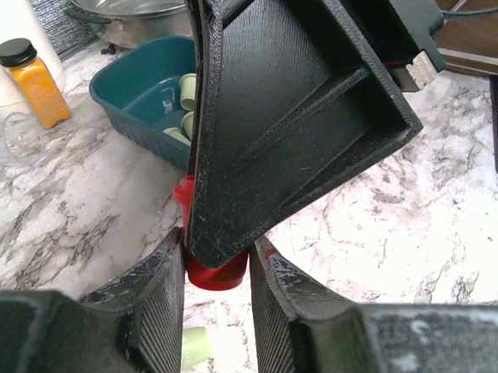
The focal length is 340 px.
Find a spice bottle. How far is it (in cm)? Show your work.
Location: (16, 53)
Edges: (20, 90), (48, 72)
Span in pixels = √((48 - 20)² + (90 - 72)²) = 33 px
Real span ≈ 4.0 cm
Depth = focal length · real span / span in pixels = 340 · 4.0 / 33 = 41.2 cm
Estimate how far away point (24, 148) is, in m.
0.43
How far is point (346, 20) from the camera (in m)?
0.08
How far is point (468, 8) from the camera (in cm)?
41.4
